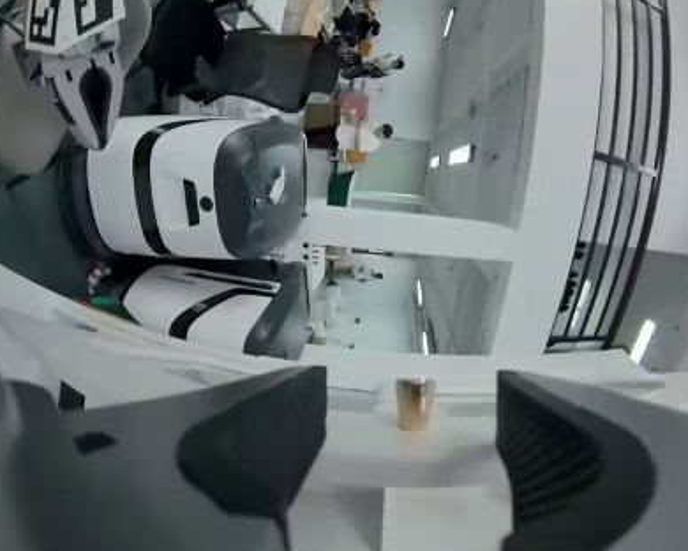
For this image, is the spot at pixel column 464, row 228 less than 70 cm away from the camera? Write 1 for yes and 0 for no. 0
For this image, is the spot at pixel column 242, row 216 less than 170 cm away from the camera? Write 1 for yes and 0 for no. 1
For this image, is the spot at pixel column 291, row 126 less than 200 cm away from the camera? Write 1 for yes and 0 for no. 1
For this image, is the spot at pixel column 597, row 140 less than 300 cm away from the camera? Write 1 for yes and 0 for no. 1
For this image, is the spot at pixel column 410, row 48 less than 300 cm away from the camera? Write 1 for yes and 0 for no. 0
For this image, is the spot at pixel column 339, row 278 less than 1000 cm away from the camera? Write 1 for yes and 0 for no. 1
